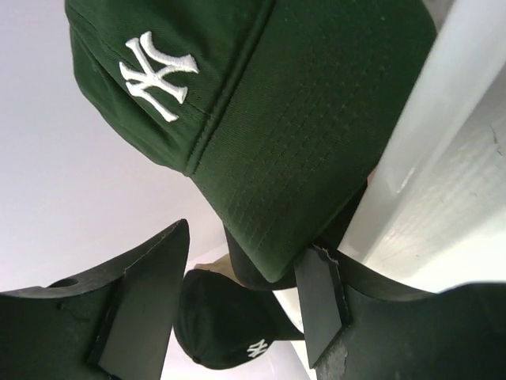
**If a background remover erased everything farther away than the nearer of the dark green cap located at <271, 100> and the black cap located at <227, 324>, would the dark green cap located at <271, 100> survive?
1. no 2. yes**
2

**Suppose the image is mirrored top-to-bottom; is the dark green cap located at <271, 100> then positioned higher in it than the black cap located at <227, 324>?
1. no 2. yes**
1

